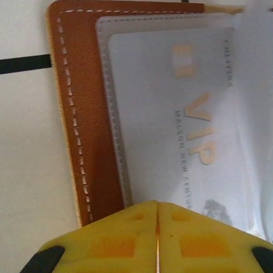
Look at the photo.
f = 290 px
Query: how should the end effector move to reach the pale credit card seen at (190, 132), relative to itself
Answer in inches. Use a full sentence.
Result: In the tool frame, the pale credit card seen at (190, 132) is offset from the fingertips by 0.5 in to the right, 0.8 in up and 0.8 in forward.
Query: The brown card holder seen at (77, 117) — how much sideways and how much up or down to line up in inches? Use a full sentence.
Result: For the TCP to aim directly at the brown card holder seen at (77, 117), the required in-plane correction is 0.9 in to the left and 1.3 in up.
